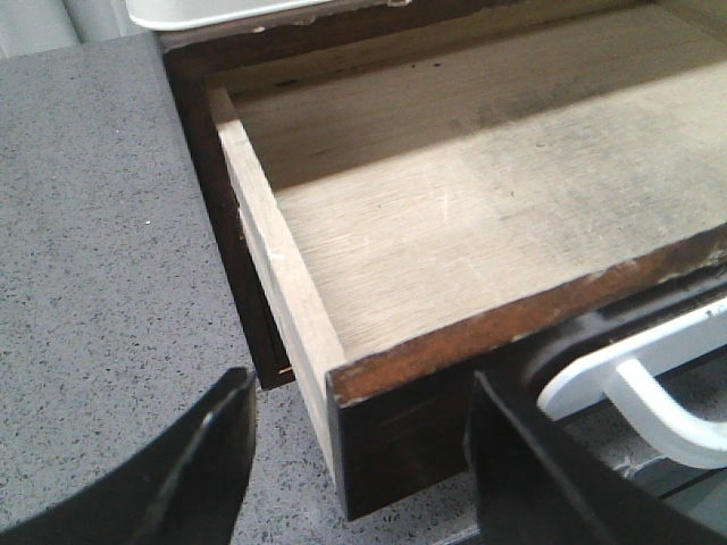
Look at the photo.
Centring the white handle seen at 695,442 horizontally in the photo means moving it to the left.
The side of the image the drawer seen at 460,184 must move toward to reach the white handle seen at 695,442 is the right.
toward the white handle seen at 695,442, the camera-relative depth direction for the drawer seen at 460,184: closer
the on-screen vertical direction for getting the drawer seen at 460,184 to the white handle seen at 695,442 is down
